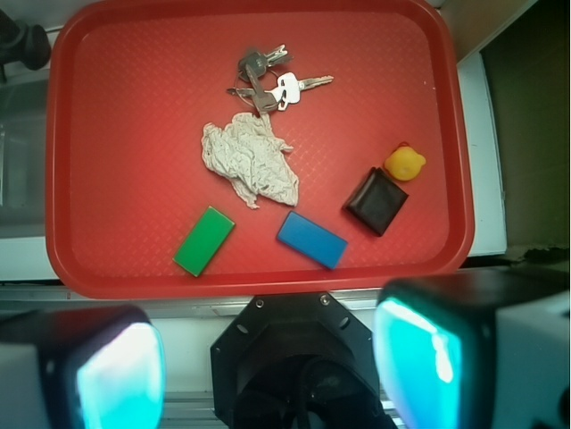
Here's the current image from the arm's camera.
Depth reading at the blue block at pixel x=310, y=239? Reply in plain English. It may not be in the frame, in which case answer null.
In this image, the depth of the blue block at pixel x=310, y=239 is roughly 27.3 centimeters.

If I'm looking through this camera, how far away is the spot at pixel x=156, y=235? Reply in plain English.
From the look of it, the spot at pixel x=156, y=235 is 28.4 centimeters from the camera.

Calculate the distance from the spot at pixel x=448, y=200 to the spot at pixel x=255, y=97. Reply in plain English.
The direct distance between the spot at pixel x=448, y=200 and the spot at pixel x=255, y=97 works out to 22.0 centimeters.

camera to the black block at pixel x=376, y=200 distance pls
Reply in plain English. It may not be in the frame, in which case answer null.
The distance between the lens and the black block at pixel x=376, y=200 is 27.1 centimeters.

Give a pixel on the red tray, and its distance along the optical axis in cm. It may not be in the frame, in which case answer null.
x=89, y=269, 28.1 centimeters

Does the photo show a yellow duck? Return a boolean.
True

